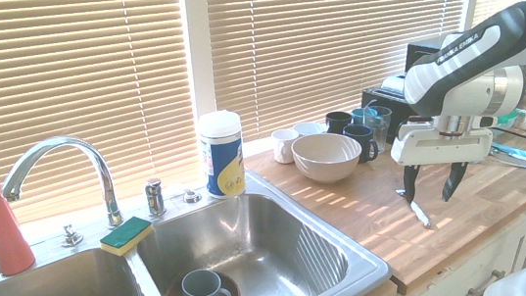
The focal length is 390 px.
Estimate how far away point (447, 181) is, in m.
0.83
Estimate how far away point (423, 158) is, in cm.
76.7
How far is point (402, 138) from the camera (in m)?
0.75
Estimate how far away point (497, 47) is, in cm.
47.9
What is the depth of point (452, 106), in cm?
61.1
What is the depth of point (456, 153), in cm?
77.5
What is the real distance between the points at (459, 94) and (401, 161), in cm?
19.7
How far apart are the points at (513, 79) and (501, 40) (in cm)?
16.8
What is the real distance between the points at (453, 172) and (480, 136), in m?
0.09
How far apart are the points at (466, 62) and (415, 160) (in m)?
0.28
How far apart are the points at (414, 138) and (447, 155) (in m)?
0.09
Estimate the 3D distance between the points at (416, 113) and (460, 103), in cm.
6.5
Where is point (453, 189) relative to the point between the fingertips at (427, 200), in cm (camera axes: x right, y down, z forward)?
4.7, -2.5, -1.4
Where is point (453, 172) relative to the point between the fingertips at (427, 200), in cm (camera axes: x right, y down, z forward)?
4.1, -6.1, -2.4
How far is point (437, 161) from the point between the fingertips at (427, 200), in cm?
10.5
